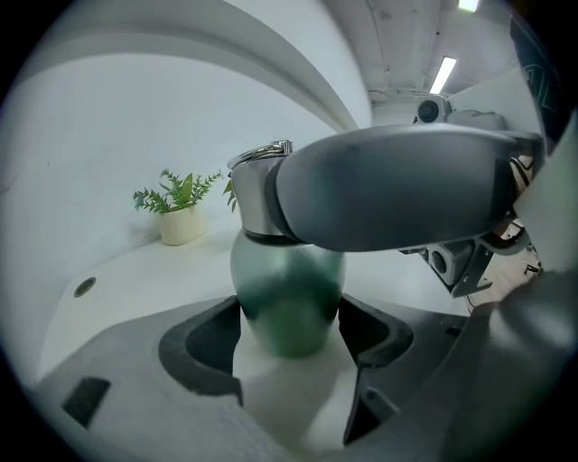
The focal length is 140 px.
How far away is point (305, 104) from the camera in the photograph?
27.09 inches

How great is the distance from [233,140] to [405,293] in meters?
0.614

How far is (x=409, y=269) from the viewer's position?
6.75 inches

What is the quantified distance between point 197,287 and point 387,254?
0.313 m

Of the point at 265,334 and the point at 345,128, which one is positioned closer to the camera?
the point at 265,334

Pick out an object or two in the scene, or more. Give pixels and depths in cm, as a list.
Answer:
- small green plant (181, 221): 26.1 cm
- green travel cup (287, 298): 6.0 cm

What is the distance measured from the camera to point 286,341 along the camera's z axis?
7.2cm

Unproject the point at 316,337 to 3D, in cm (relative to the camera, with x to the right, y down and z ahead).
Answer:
(1.8, 7.2, 7.6)

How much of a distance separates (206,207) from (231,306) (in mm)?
439

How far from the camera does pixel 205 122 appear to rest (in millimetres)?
325

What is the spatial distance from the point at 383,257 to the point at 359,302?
185mm

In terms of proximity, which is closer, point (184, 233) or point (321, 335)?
point (321, 335)

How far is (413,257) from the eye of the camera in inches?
7.73

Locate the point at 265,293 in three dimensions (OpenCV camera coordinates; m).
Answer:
(-0.011, 0.030, 0.060)

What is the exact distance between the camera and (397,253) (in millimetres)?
213

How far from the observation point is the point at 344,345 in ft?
0.307

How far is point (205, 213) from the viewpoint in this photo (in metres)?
0.412
